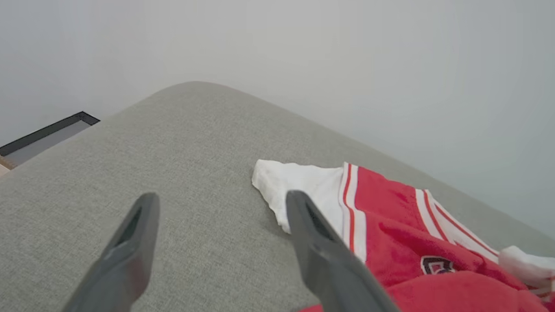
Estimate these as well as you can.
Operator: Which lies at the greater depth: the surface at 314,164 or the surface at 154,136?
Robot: The surface at 314,164.
